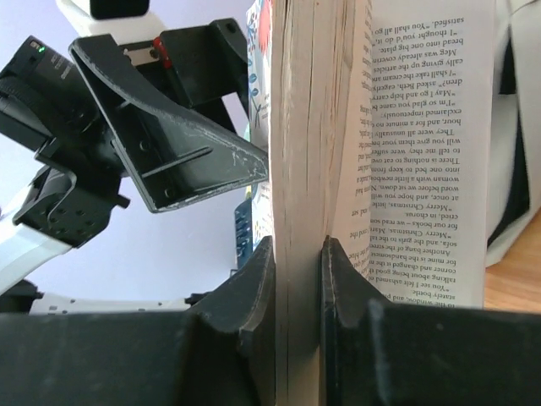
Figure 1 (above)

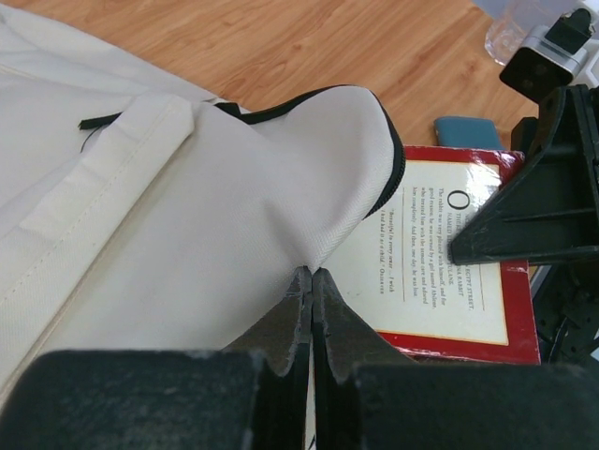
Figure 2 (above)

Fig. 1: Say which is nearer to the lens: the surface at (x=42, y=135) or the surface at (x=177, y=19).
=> the surface at (x=42, y=135)
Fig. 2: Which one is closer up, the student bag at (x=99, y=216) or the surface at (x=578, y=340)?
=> the student bag at (x=99, y=216)
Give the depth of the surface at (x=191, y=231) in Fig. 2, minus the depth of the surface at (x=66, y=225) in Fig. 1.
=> -0.114 meters
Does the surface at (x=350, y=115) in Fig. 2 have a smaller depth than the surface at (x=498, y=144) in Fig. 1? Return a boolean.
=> true
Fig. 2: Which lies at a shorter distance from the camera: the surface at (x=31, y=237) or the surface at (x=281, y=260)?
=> the surface at (x=281, y=260)
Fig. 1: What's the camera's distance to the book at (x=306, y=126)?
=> approx. 0.111 meters
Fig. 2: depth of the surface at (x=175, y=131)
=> approx. 0.254 meters
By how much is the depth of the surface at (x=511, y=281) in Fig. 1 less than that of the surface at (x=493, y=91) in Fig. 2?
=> 0.263 meters
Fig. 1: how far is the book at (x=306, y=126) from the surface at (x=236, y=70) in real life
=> approx. 0.162 meters
